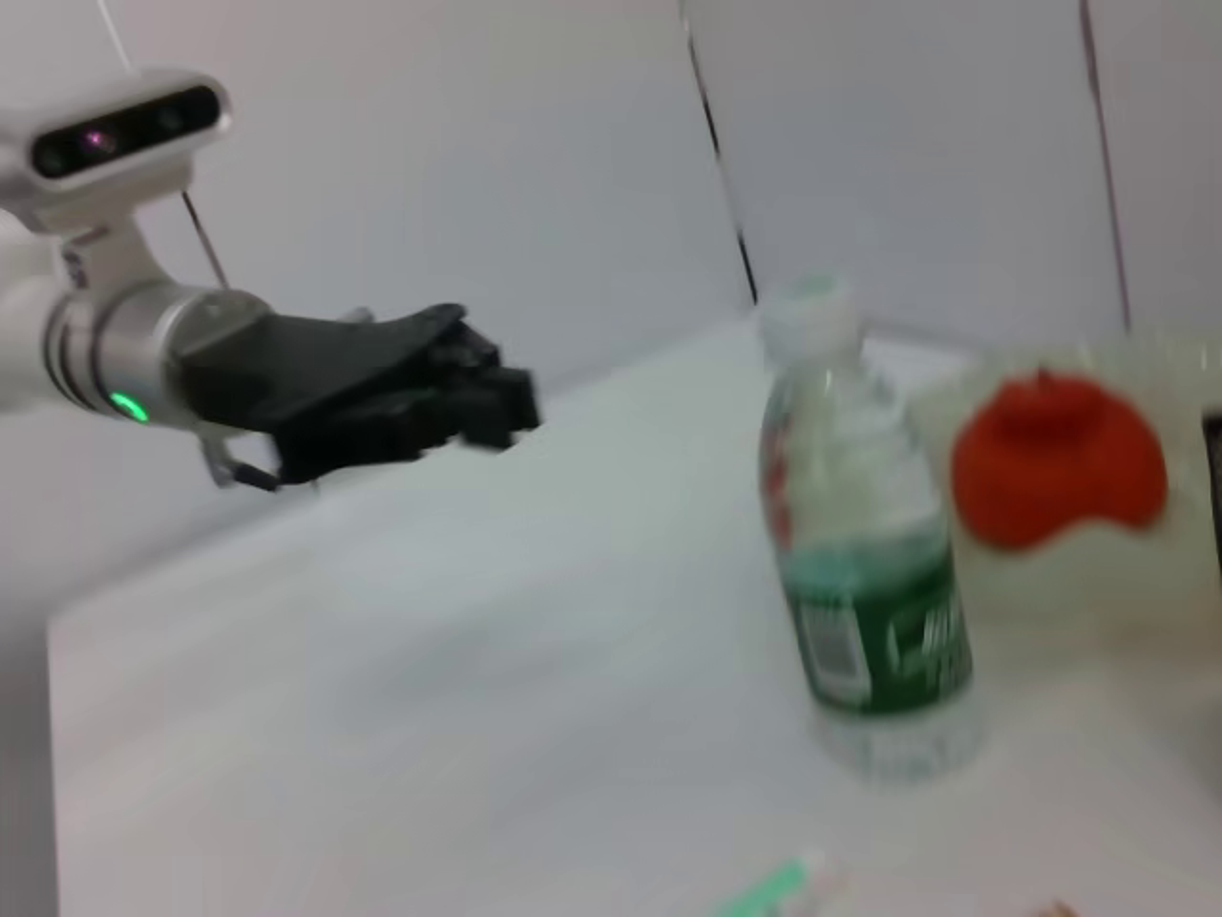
The bottle at pixel column 854, row 516: how wide? Tell me briefly. Around 2.2 in across.
Give me the range from the camera to the bottle at pixel column 854, row 516. Tell me briefly. 14.3 in, roughly.
What is the longest dimension of the bottle at pixel column 854, row 516? Tell me briefly. Probably 6.8 in.
